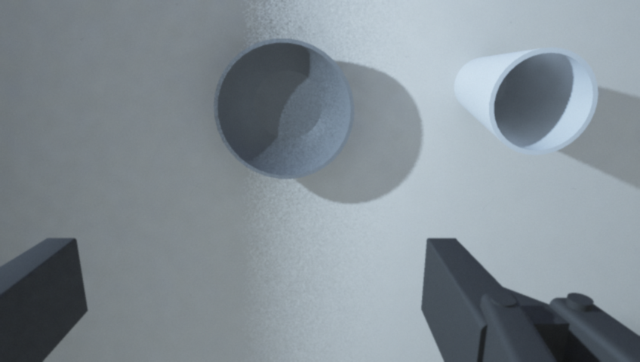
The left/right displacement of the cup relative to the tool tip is 7 inches to the right.
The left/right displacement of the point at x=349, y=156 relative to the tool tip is 2 inches to the right.
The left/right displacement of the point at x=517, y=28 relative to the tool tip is 7 inches to the right.
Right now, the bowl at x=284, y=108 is 11 inches from the gripper tips.
